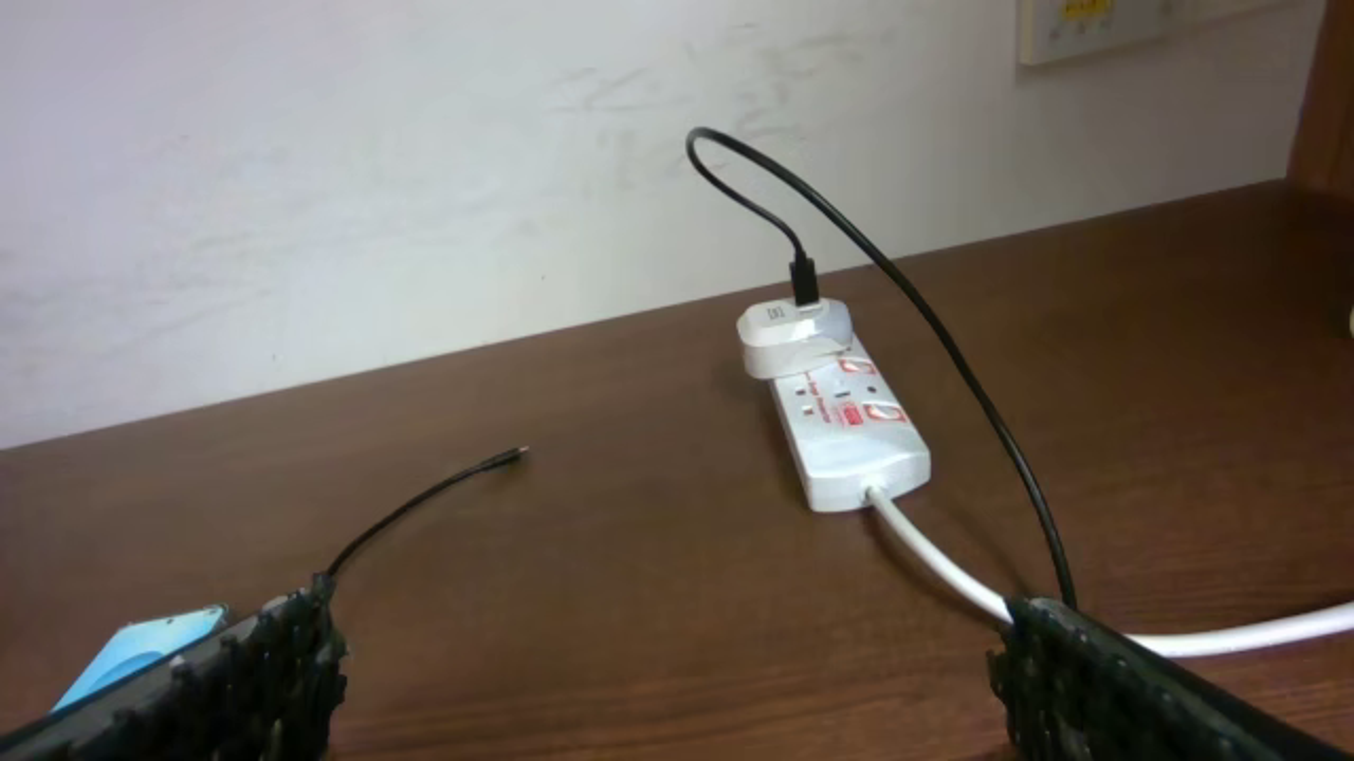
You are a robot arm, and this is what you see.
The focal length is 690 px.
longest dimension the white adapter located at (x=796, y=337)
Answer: Looks like 0.069 m.
